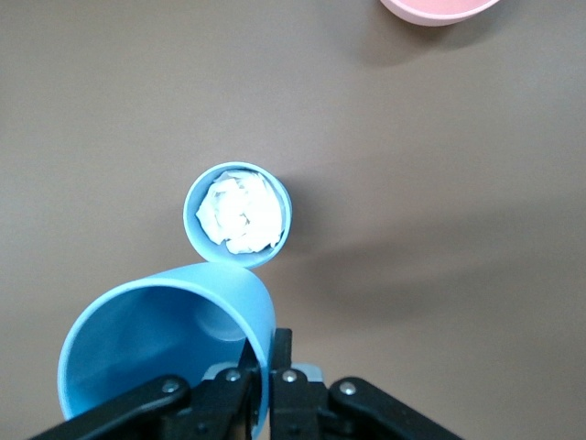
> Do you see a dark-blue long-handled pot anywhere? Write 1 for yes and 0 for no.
0
